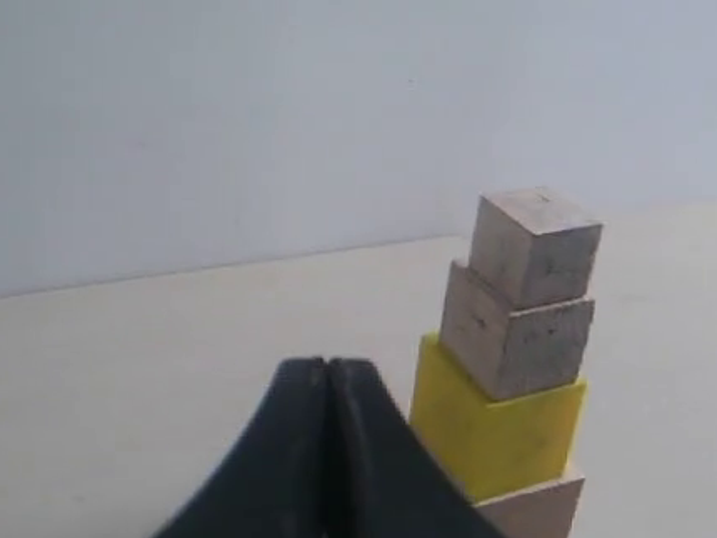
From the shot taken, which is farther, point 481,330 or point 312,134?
point 312,134

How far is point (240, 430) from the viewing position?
56.0 centimetres

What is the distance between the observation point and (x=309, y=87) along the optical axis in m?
0.668

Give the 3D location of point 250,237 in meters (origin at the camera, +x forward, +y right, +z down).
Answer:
(0.725, -0.096, -0.028)

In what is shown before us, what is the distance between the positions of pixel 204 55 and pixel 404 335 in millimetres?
272

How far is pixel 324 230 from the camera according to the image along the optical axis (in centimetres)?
75.2

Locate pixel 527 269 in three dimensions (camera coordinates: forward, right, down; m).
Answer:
(0.356, 0.072, 0.000)

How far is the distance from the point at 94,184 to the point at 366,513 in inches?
23.82

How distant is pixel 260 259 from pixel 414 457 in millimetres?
657

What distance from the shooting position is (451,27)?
0.691 m

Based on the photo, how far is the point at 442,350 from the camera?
1.374 feet

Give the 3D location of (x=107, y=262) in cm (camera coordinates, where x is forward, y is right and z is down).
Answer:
(68.2, -21.0, -0.6)

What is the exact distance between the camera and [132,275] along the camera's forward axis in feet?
2.292

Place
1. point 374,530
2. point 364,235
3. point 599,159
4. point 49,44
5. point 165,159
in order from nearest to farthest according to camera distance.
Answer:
1. point 374,530
2. point 49,44
3. point 165,159
4. point 364,235
5. point 599,159

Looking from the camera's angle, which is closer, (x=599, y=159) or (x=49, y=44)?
(x=49, y=44)

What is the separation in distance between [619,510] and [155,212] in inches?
16.06

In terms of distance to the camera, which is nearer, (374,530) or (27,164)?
(374,530)

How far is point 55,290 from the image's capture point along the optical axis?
674 millimetres

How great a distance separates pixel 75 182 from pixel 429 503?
0.604m

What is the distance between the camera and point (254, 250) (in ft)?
2.407

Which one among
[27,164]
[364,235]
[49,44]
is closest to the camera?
[49,44]

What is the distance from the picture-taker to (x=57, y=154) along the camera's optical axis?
616 mm

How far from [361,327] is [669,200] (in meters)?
0.431
